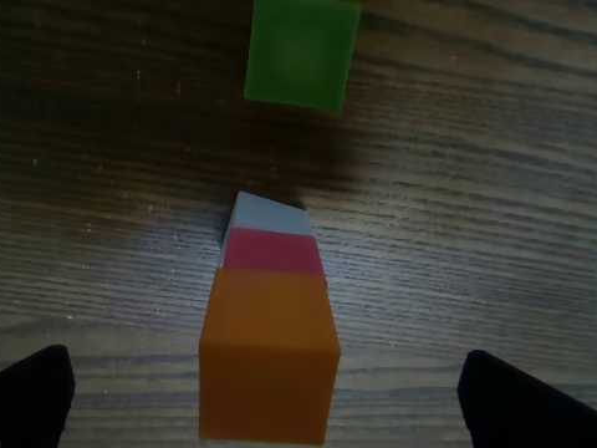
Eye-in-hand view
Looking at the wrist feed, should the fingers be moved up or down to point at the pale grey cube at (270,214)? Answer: Shift up.
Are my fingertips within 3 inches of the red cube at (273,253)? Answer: yes
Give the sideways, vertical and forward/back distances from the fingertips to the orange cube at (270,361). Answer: I'd say 0.1 inches to the right, 0.7 inches up and 0.6 inches back.
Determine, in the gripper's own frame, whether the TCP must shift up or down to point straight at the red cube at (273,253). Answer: For pointing at the red cube at (273,253), the required vertical shift in the gripper frame is up.
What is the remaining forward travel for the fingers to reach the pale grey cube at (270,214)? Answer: 1.9 inches.
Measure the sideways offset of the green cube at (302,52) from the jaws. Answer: 0.3 inches to the right, more or less.
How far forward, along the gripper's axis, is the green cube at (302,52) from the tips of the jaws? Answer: About 1.5 inches along the axis.
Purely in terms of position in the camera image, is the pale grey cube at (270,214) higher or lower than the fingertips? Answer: In the camera image, the pale grey cube at (270,214) appears higher than the fingertips.
